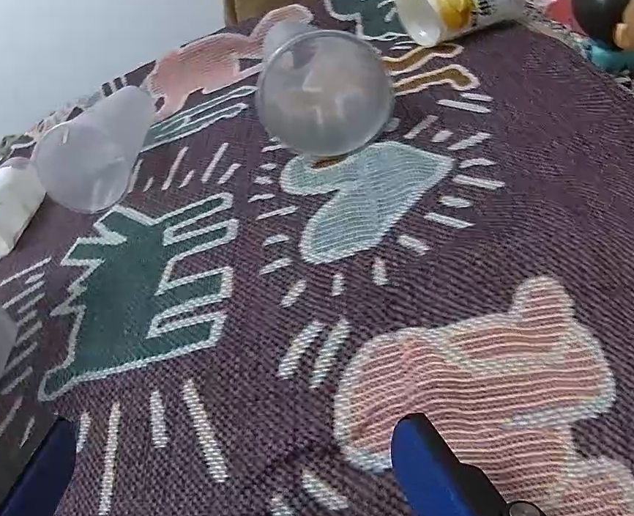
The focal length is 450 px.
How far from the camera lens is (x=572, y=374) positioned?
0.154 meters

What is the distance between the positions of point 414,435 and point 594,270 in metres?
0.134

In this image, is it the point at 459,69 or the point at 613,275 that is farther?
the point at 459,69

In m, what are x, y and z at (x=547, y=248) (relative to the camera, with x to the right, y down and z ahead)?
(0.110, -0.007, 0.195)

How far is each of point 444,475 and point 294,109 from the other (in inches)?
9.43

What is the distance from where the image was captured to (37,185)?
15.89 inches

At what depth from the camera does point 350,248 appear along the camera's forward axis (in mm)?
238

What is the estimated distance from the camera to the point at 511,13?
1.226ft

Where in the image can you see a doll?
(612, 14)

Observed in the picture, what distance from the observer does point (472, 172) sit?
0.253 m

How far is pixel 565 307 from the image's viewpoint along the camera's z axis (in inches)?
6.82

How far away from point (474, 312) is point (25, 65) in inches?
82.89

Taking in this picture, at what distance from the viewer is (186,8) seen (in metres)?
1.535

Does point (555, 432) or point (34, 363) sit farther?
point (34, 363)

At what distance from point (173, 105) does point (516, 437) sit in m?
0.477

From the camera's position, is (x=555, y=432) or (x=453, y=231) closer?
(x=555, y=432)

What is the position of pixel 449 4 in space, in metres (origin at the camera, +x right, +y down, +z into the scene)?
(0.128, -0.226, 0.348)

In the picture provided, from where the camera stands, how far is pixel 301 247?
0.822 feet
